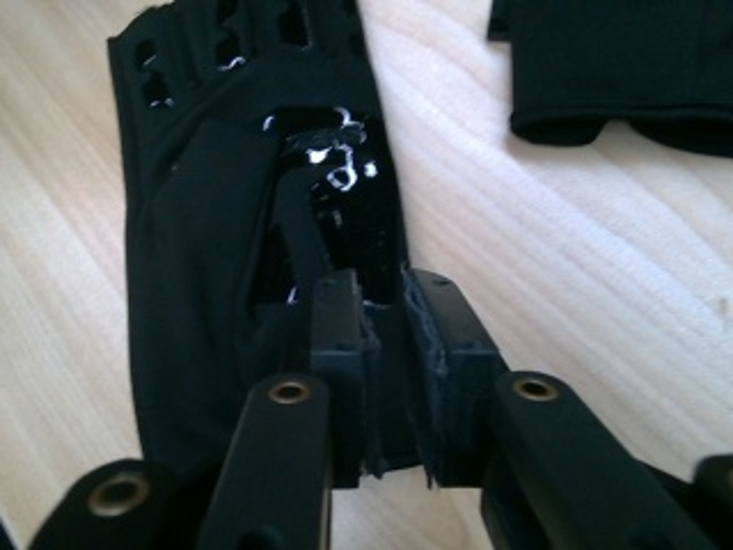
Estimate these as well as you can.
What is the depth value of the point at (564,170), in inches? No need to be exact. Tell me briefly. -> 6 inches from the camera.
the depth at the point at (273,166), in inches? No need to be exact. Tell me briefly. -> The camera is 6 inches from the point at (273,166).
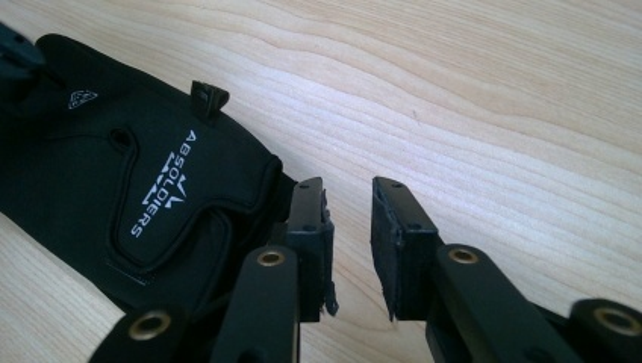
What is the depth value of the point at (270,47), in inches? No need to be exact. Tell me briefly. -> 8 inches from the camera.
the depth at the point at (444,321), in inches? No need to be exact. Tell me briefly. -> The camera is 3 inches from the point at (444,321).
